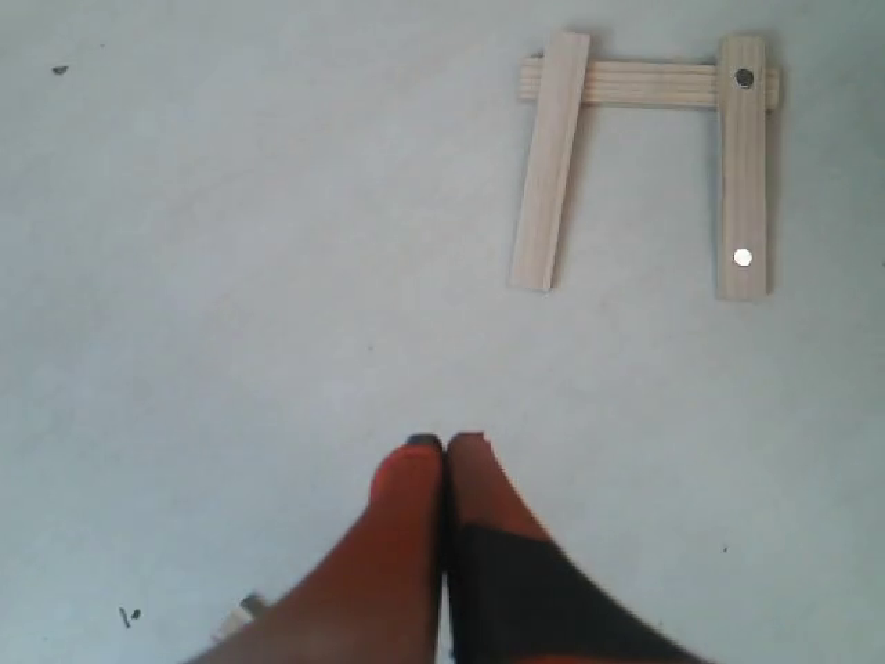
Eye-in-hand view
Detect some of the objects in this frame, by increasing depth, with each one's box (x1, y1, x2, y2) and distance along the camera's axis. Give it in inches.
1. wooden strip: [510, 32, 590, 290], 11.3 in
2. wooden strip: [718, 36, 767, 300], 11.4 in
3. black screw: [734, 68, 755, 89], 11.4 in
4. wooden strip: [519, 58, 780, 111], 11.6 in

